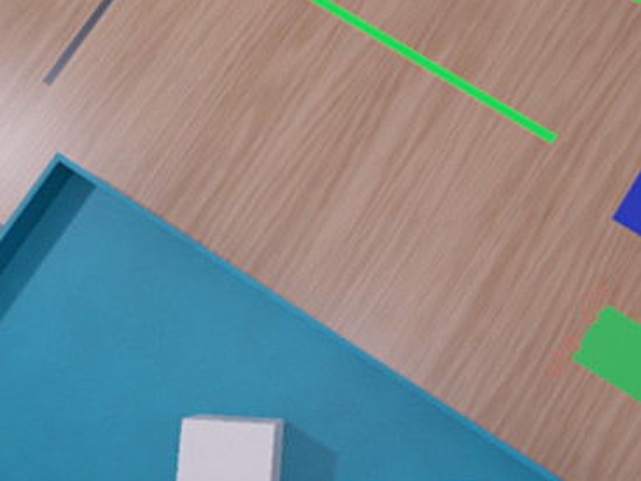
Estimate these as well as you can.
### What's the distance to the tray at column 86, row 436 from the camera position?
25.6 cm

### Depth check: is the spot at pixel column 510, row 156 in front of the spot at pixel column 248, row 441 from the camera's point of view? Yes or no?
No

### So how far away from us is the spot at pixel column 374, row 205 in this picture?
26.7 cm

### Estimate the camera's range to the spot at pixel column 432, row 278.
26.1 cm

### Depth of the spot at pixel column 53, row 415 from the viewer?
25.8 cm

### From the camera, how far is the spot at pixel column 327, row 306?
26.2 cm

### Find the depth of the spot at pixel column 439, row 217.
26.5 cm

